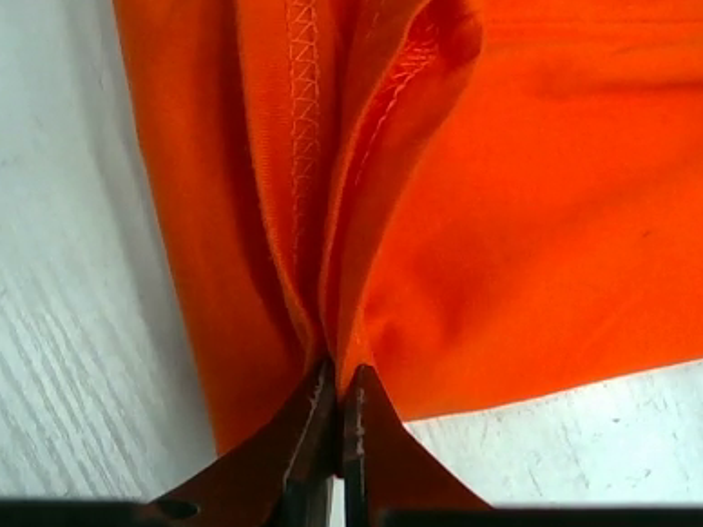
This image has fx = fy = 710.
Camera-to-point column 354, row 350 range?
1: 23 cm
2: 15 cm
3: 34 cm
2
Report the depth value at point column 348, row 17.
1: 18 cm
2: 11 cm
1
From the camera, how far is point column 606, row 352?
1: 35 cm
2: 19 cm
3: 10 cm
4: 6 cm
2
